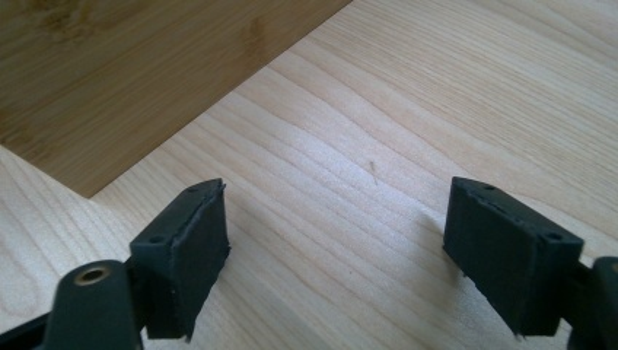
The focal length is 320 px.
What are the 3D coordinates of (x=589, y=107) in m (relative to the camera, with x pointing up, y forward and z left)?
(0.028, 0.130, -0.116)

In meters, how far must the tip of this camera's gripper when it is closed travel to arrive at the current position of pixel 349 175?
0.009

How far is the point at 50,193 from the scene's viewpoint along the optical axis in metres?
0.112

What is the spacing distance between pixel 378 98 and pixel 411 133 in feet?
0.069

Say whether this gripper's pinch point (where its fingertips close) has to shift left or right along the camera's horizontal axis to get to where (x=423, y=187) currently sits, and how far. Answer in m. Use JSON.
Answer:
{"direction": "right", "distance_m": 0.032}

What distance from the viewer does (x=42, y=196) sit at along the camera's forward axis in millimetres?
111

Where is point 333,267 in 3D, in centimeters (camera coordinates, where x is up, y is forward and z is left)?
(-2.9, 10.0, -0.8)

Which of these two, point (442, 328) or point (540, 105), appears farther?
point (540, 105)

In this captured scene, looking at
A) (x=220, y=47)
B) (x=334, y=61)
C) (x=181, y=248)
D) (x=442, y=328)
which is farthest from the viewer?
(x=334, y=61)

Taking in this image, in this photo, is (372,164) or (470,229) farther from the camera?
(372,164)

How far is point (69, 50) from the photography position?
0.079 meters

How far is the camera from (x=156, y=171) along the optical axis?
0.116m

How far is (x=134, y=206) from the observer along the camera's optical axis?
11.0 centimetres

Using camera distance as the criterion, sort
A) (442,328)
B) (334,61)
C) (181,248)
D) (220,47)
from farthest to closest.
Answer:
(334,61) > (220,47) > (442,328) > (181,248)

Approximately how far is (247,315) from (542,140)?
0.126 meters

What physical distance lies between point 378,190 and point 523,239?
0.175 feet

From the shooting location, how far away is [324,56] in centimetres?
14.3

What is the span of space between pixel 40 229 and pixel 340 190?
103mm

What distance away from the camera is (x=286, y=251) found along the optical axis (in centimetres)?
10.3

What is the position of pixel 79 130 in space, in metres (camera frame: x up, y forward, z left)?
(0.013, 0.093, 0.068)

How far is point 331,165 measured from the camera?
0.117 m

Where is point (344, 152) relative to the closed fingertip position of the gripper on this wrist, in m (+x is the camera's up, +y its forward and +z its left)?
(0.015, 0.008, -0.005)

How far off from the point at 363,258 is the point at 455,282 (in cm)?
2.9

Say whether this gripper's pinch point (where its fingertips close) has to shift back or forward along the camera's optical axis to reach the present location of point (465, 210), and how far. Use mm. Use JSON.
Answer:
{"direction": "back", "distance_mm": 31}

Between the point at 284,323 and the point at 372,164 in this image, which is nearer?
the point at 284,323

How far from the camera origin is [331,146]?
121mm

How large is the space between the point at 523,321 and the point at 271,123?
99 mm
